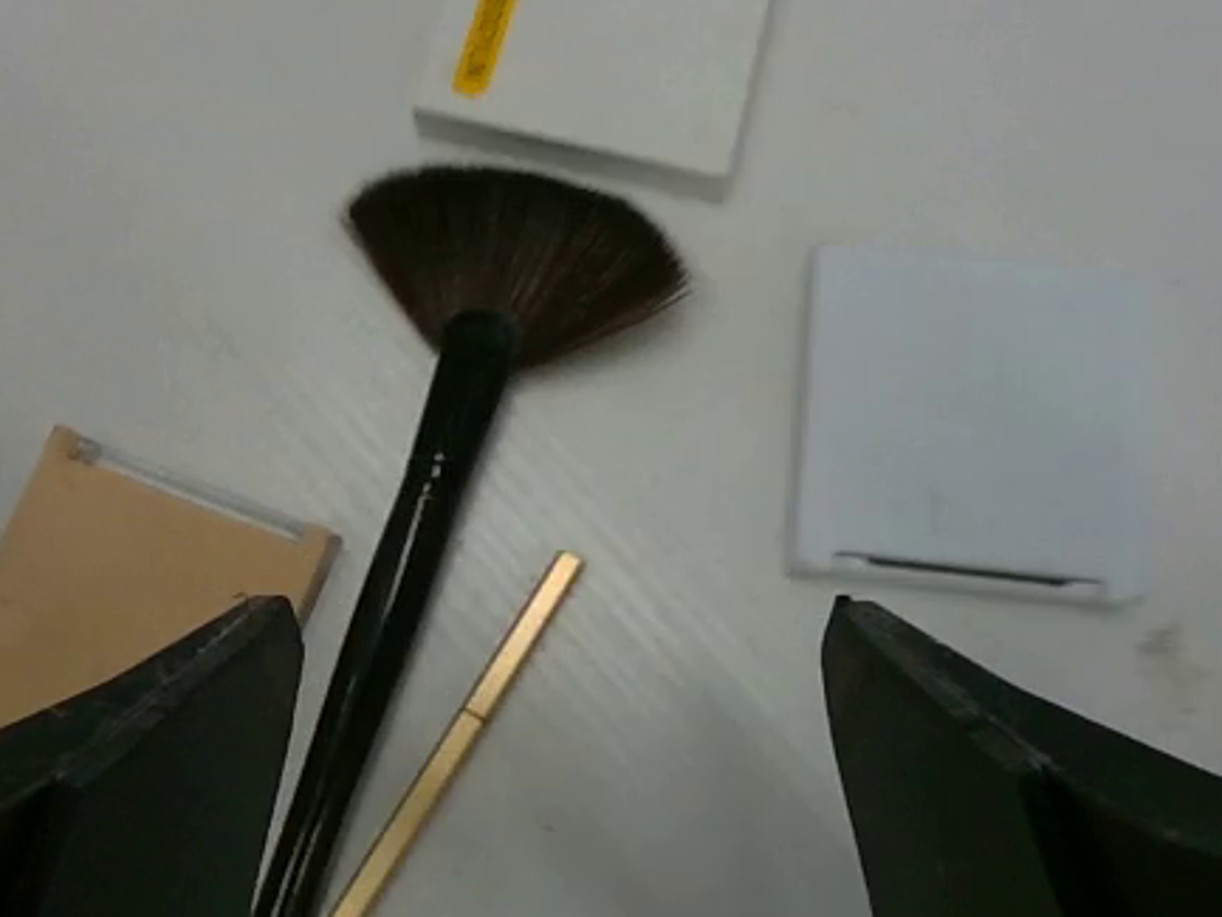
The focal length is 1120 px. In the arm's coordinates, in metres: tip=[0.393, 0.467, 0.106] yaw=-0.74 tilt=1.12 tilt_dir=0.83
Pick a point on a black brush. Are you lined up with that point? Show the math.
Black brush: pixel (512, 266)
Going straight down, the gripper lands at: (558, 676)
Error right in the image ≈ -0.010 m
Error up in the image ≈ 0.090 m
Image right, in the arm's axes = (cos(yaw), sin(yaw)) = (cos(-0.74), sin(-0.74)) = (0.738, -0.674)
Image up, in the arm's axes = (-sin(yaw), cos(yaw)) = (0.674, 0.738)
Move = error right × image right + error up × image up = -0.010 × (0.738, -0.674) + 0.090 × (0.674, 0.738) = (0.053, 0.073) m
New position = tip + move = (0.393, 0.467) + (0.053, 0.073) = (0.446, 0.540) m
Distance to move = √(0.053² + 0.073²) = 0.090 m
Lined up (within 0.02 m)? 0.090 ≥ 0.02, so no
